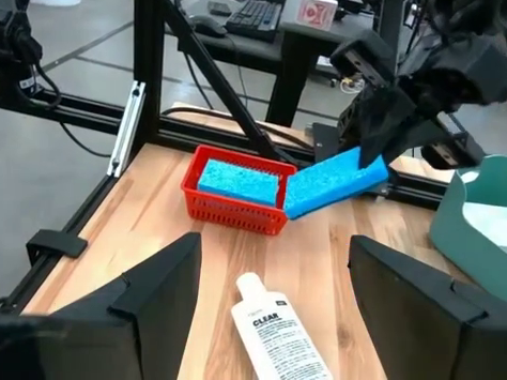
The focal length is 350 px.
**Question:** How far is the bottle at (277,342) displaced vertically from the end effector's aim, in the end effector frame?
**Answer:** 19.3 cm down

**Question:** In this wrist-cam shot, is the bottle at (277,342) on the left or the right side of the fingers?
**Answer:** right

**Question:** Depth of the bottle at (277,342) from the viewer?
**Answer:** 32.6 cm

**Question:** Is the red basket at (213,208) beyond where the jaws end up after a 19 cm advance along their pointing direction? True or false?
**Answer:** true

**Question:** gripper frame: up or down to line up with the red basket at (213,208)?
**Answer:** down

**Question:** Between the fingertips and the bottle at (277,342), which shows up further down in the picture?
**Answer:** the bottle at (277,342)

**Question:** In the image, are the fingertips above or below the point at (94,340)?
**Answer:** above

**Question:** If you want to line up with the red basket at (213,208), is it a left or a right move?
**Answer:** left

